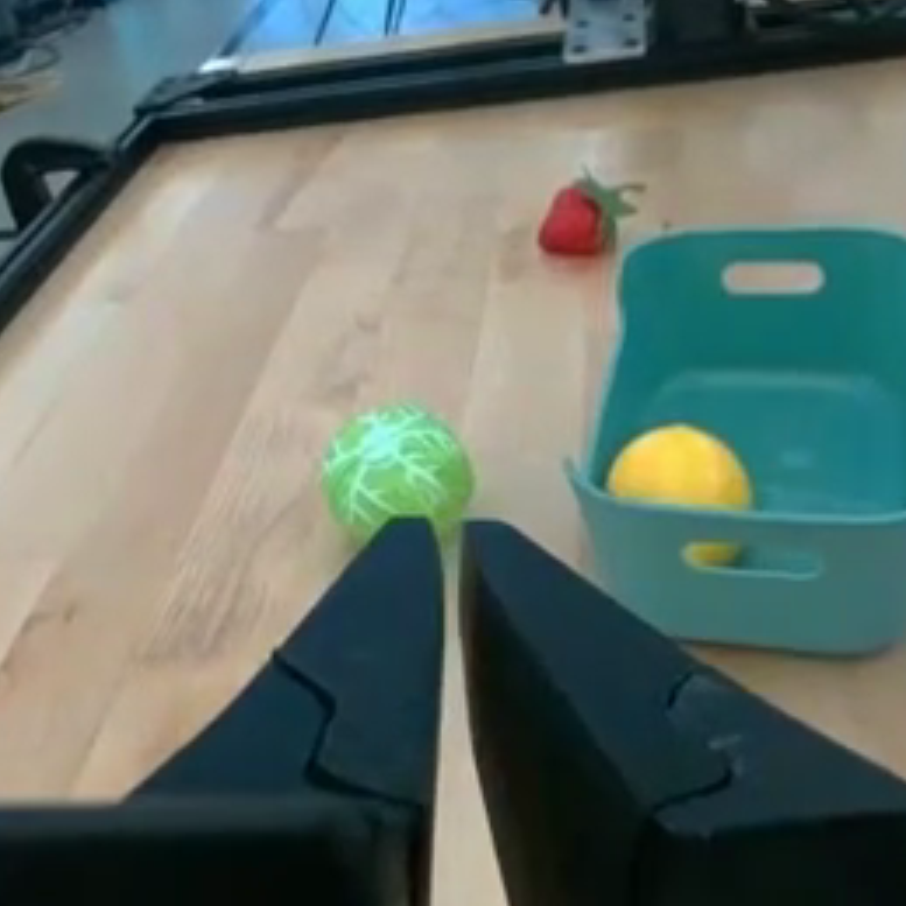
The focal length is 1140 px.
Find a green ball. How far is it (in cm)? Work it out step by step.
Pixel: (393, 470)
Edge pixels: (322, 483), (468, 460)
Apparent span = √((468 − 322)² + (483 − 460)²) = 148 px
True span ≈ 4.9 cm
Distance from the camera = focal length × true span / apparent span = 1140 × 4.9 / 148 = 37.7 cm
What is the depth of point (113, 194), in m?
0.728
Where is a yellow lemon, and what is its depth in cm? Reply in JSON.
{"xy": [680, 470], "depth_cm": 33.0}
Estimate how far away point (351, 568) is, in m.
0.093
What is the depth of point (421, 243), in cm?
58.5
